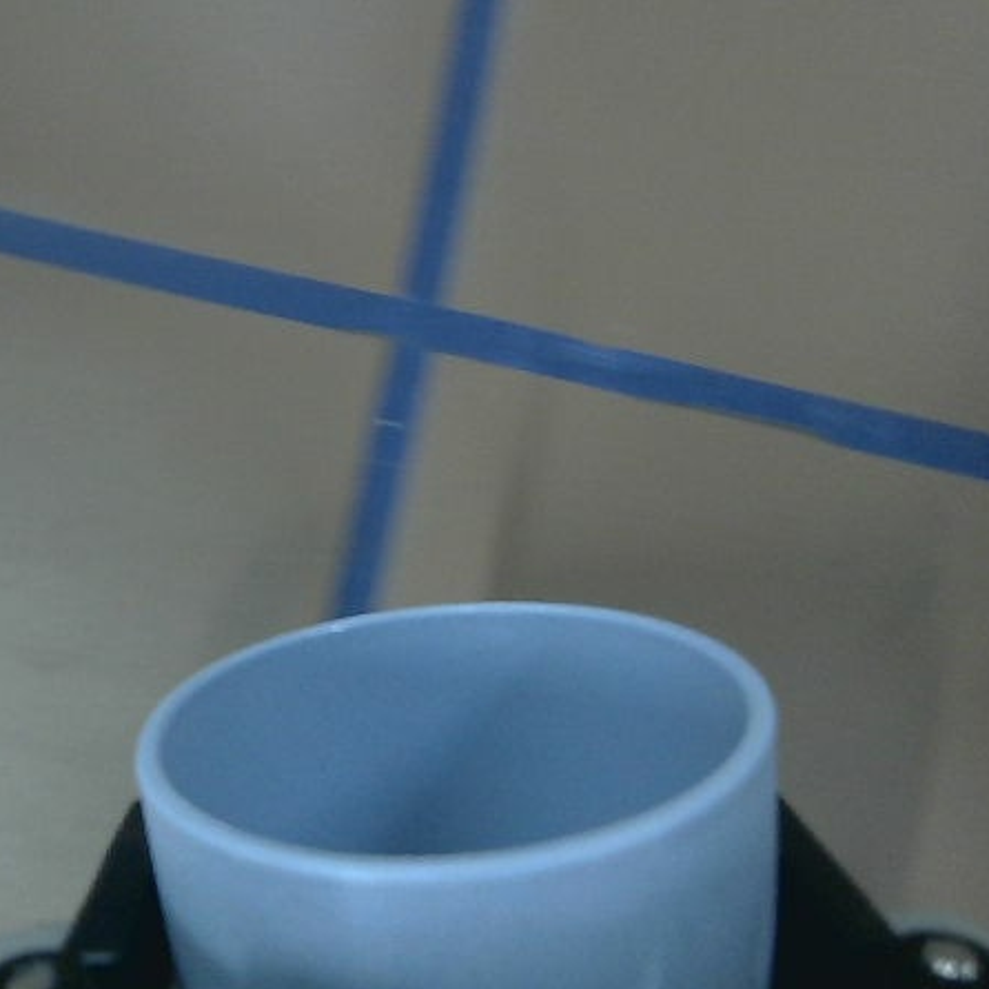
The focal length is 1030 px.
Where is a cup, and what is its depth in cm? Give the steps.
Location: (466, 797)
Opposite edges: (143, 797), (775, 797)
Size in pixels = 775 - 143 = 632 px
Physical size ~ 8.8 cm
Distance = focal length * physical size / size in pixels = 1030 * 8.8 / 632 = 14.3 cm
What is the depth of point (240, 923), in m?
0.103
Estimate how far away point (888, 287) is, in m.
0.220
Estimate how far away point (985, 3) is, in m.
0.223
